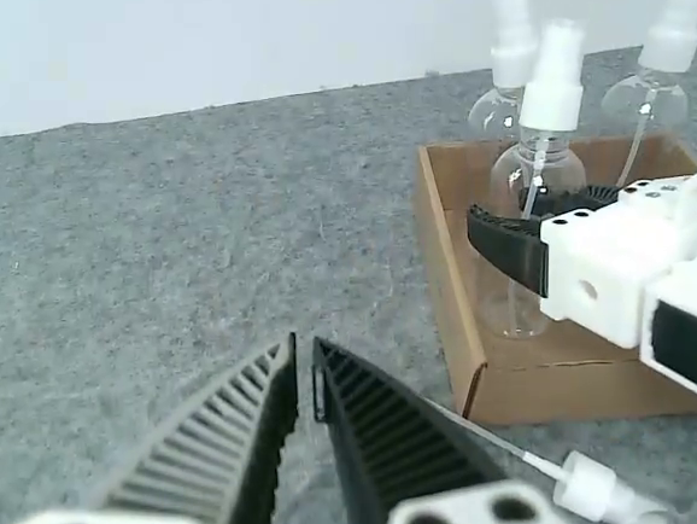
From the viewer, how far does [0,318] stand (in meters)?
0.350

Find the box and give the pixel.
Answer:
[444, 267]

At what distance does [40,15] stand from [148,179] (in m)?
0.187

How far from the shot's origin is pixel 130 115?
54.7cm

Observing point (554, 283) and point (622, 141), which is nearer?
point (554, 283)

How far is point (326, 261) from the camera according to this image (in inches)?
14.76

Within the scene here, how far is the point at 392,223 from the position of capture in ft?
1.300

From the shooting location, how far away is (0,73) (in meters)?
0.501

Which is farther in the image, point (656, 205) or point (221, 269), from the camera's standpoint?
point (221, 269)

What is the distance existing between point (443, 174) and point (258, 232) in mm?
138

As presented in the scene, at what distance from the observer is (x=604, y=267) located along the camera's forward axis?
0.190 meters

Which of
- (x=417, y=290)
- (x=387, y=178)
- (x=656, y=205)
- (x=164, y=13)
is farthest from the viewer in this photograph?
(x=164, y=13)

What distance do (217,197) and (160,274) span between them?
8.3 cm

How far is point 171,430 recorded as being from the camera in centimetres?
9.3

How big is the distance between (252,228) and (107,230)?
107 millimetres

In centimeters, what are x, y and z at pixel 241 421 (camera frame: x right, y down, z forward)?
(-1.9, 2.8, 9.6)

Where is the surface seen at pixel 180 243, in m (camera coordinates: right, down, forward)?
(-0.120, -0.013, 0.391)

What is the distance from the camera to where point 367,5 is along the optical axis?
20.72 inches
